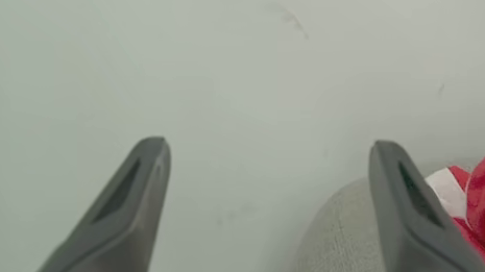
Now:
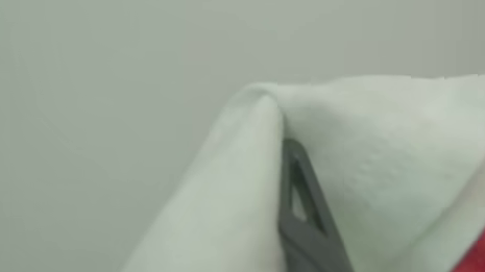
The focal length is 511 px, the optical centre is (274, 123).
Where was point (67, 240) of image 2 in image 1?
out of view
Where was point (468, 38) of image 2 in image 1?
out of view
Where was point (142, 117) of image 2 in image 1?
out of view
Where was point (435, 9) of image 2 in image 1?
out of view
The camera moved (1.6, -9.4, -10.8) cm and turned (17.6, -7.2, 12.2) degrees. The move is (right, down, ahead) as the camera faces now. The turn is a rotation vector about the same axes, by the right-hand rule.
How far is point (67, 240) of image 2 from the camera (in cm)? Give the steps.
Same point in image 1: out of view, so can't triangulate
Depth by eye ≈ 58.5 cm
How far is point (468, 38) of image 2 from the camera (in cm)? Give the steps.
Same point in image 1: out of view, so can't triangulate
Depth by eye ≈ 56.1 cm
